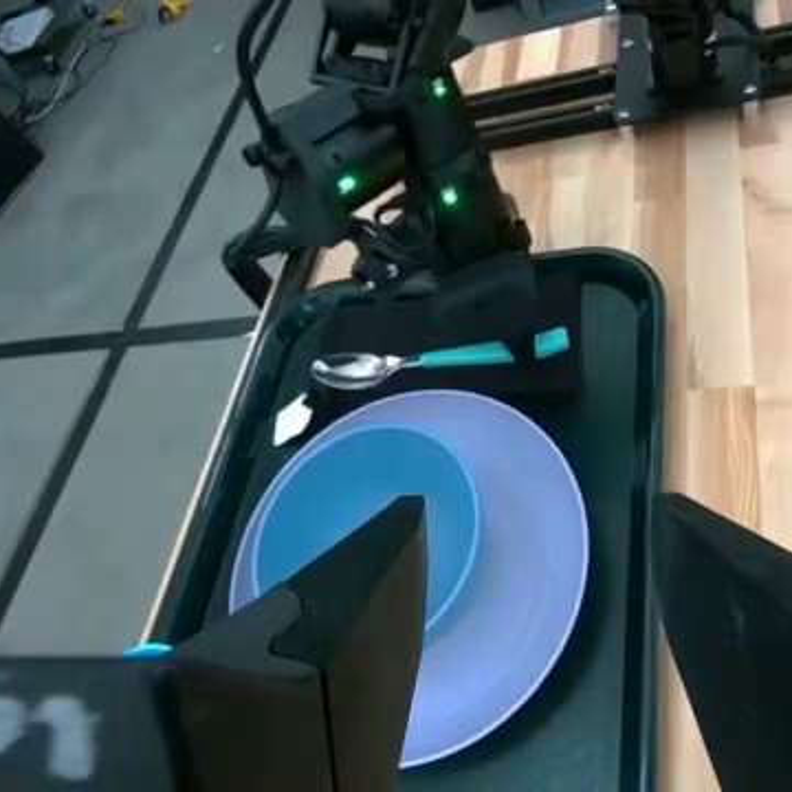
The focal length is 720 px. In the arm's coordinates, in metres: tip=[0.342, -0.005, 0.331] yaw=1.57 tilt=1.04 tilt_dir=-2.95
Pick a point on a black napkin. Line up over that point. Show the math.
Black napkin: at (557, 311)
Spot straight below the gripper: below the picture
Offset right in the picture ≈ -0.041 m
Offset up in the picture ≈ 0.324 m
Picture right, in the arm's axes = (cos(yaw), sin(yaw)) = (cos(1.57), sin(1.57)) = (0.001, 1.000)
Picture up, in the arm's axes = (-sin(yaw), cos(yaw)) = (-1.000, 0.001)
Move = offset right * picture right + offset up * picture up = -0.041 * (0.001, 1.000) + 0.324 * (-1.000, 0.001) = (-0.324, -0.041) m
Target = tip + move = (0.342, -0.005) + (-0.324, -0.041) = (0.018, -0.046) m
Length of the move = sqrt((-0.324)^2 + (-0.041)^2) = 0.327 m
Lined up before the move (within 0.02 m)? 0.327 >= 0.02, so no
